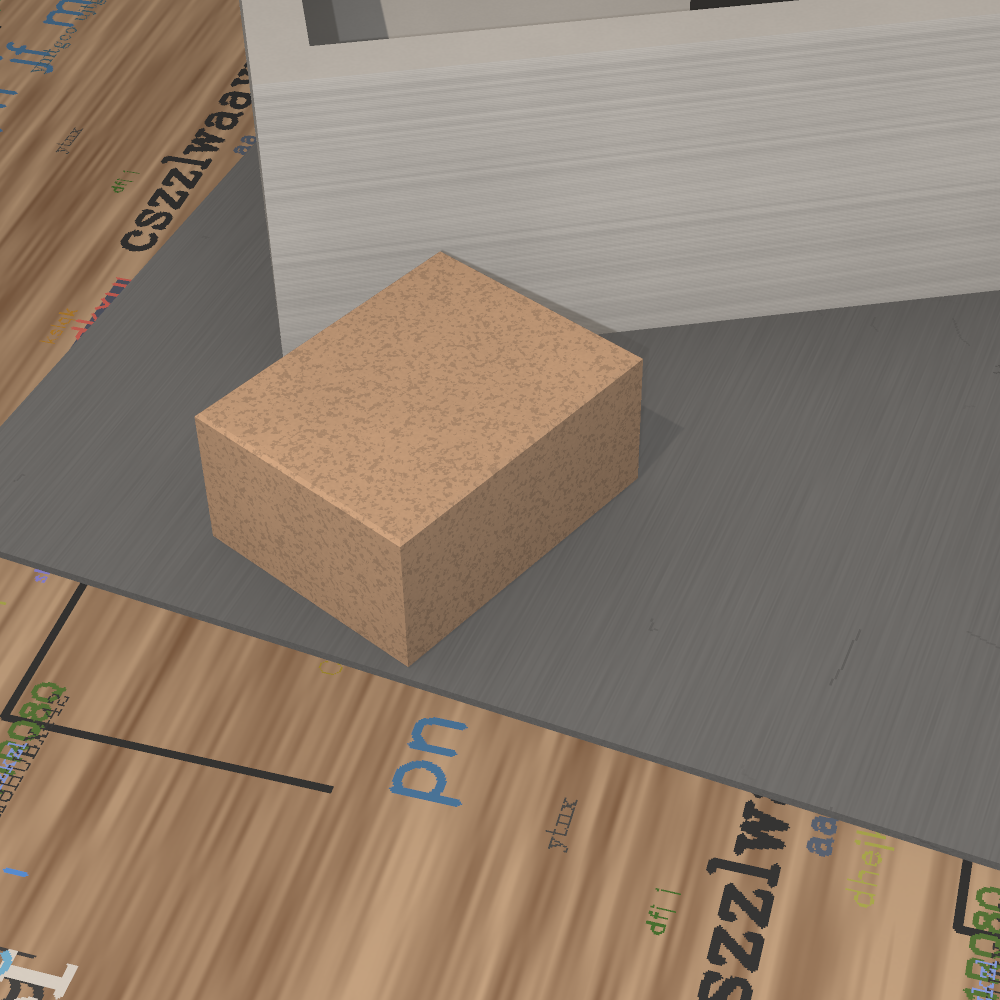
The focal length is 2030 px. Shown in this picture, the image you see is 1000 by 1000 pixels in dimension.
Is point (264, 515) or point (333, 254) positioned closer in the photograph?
point (264, 515)

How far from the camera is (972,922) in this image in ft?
1.167

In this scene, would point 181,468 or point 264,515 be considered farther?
point 181,468

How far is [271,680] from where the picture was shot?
0.399 metres

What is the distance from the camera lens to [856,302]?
478mm

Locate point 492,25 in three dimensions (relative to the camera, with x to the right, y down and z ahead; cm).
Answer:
(-0.2, -13.2, 56.7)

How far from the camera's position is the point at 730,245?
1.511ft

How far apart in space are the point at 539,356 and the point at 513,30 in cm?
7.1

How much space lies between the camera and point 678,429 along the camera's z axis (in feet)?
1.470

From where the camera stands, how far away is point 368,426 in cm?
39.8

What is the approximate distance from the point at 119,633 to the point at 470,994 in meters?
0.111

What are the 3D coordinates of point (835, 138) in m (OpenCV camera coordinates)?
(0.073, -0.079, 0.445)

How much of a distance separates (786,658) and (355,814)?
9.0 cm

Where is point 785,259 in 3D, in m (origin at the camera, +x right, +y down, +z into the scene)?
(0.065, -0.055, 0.466)

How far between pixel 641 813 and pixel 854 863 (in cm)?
3.9

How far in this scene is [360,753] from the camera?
1.264 ft

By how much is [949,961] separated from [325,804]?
0.378 ft

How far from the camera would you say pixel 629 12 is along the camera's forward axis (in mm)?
572

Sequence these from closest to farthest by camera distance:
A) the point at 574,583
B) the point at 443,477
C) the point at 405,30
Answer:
1. the point at 443,477
2. the point at 574,583
3. the point at 405,30

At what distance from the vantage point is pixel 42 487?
437 millimetres

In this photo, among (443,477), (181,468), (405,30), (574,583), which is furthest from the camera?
(405,30)

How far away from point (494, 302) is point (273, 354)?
0.067 m
